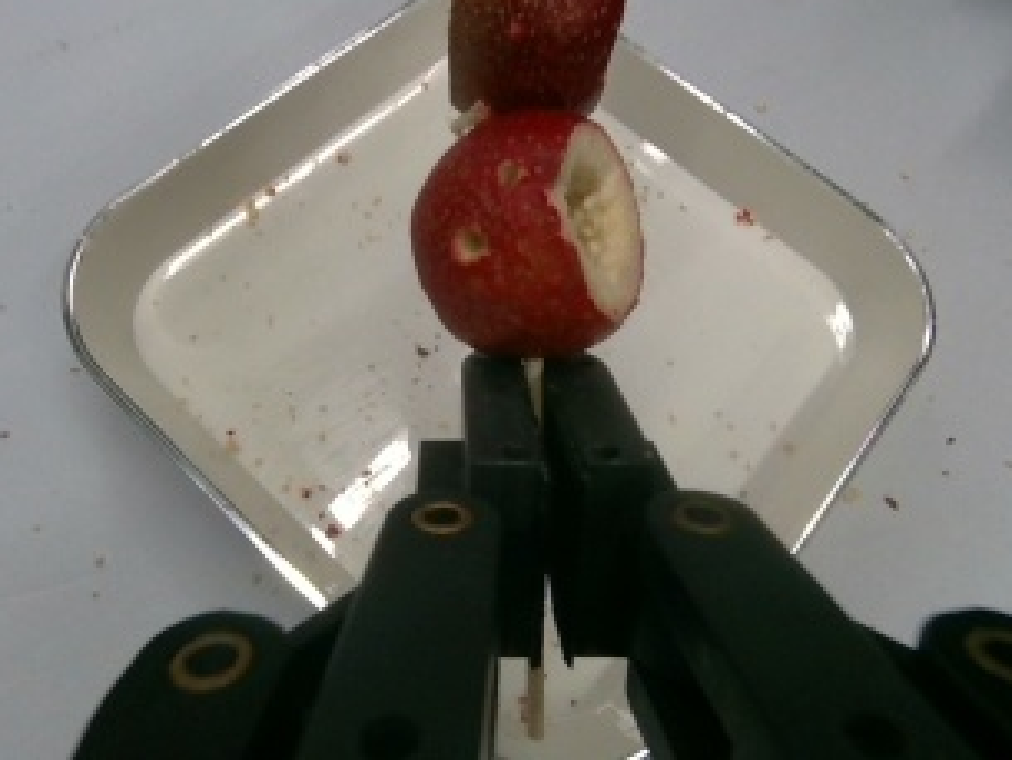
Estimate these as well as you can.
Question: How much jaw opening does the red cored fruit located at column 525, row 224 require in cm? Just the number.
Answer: 2.7

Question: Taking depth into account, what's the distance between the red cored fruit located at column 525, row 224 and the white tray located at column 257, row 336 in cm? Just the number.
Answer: 9.5

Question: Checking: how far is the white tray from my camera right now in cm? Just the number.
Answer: 16.0

